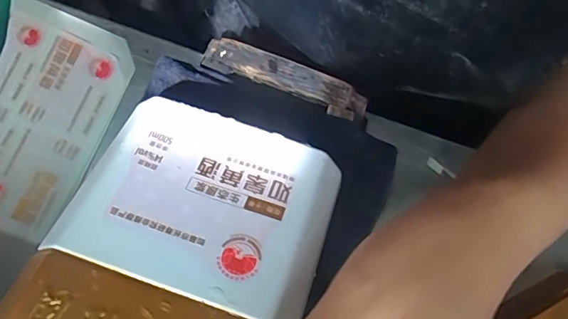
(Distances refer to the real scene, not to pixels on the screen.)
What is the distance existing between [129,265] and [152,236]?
0.049 feet

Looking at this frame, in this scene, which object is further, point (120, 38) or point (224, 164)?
point (120, 38)

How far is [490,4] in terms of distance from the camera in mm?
212

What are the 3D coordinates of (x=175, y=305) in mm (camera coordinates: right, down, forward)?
(-41, 56, 178)

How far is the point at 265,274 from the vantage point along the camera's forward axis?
0.623ft

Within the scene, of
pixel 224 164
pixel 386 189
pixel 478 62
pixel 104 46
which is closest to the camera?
pixel 224 164

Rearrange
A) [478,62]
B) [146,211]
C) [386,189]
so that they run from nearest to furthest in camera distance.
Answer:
[146,211], [478,62], [386,189]

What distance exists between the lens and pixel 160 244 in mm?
192

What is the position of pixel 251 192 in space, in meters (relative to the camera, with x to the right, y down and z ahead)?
(-0.015, 0.015, 0.213)

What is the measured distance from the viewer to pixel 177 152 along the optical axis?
220 mm

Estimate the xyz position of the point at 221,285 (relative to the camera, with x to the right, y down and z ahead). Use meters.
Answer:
(-0.025, 0.050, 0.185)

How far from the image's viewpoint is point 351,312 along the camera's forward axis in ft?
0.47

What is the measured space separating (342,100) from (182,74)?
0.10 m

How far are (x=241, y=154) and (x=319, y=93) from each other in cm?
9.2

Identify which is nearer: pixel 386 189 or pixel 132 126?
pixel 132 126

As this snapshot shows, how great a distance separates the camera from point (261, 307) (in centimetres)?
18.1

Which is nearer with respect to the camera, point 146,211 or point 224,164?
point 146,211

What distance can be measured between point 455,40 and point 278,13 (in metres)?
0.10

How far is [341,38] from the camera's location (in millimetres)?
273

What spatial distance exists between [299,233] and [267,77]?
126mm

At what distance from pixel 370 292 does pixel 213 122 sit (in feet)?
0.40

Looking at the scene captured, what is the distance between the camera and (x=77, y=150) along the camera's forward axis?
38.1cm

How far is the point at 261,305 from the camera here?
182 millimetres
